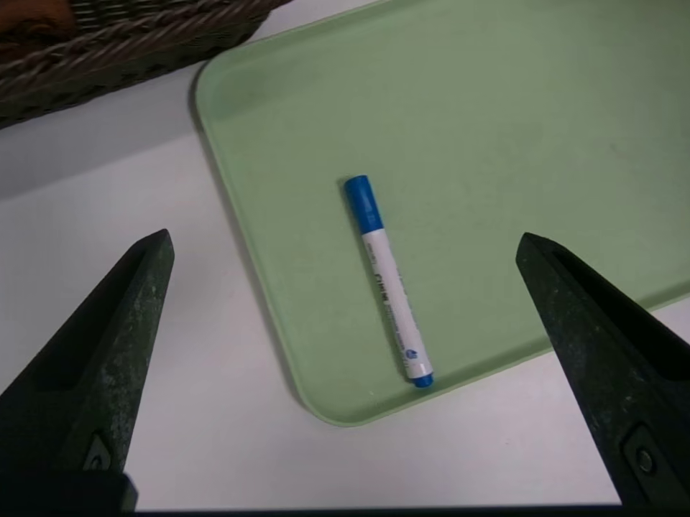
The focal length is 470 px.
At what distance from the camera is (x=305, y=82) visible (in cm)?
33.0

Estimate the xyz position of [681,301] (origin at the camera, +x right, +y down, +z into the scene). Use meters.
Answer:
(0.236, 0.030, 0.340)

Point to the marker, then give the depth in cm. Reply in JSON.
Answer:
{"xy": [388, 281], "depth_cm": 30.5}

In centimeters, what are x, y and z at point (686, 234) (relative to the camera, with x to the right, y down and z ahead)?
(24.1, -1.7, 34.4)

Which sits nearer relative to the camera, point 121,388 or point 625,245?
point 121,388

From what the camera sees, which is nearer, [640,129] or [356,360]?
[356,360]

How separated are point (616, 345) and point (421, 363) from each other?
0.724 feet

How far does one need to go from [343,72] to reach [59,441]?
0.317 meters

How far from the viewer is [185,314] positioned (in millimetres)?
308

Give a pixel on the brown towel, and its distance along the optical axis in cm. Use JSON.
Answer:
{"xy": [7, 22], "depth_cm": 24.9}

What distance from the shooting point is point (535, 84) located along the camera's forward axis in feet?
1.133

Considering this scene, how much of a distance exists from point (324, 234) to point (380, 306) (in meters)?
0.062

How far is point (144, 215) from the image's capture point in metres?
0.313

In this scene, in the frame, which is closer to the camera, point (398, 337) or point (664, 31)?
point (398, 337)

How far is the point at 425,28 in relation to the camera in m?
0.343

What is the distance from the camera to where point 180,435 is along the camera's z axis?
0.985ft

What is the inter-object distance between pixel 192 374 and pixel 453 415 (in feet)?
0.584

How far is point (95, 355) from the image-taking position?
76 mm

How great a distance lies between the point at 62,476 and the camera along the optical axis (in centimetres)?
5.6
